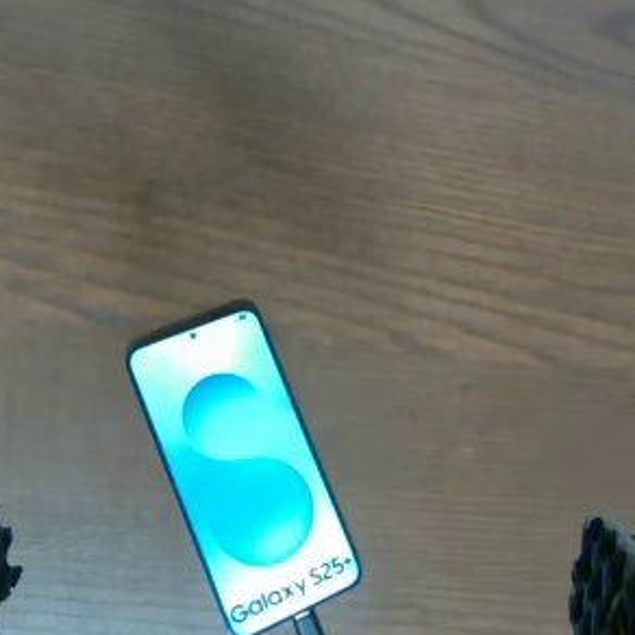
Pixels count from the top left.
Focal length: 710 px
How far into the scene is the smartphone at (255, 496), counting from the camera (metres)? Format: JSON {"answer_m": 0.365}
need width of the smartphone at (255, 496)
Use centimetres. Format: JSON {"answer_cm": 7.4}
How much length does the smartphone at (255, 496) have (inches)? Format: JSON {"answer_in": 6.4}
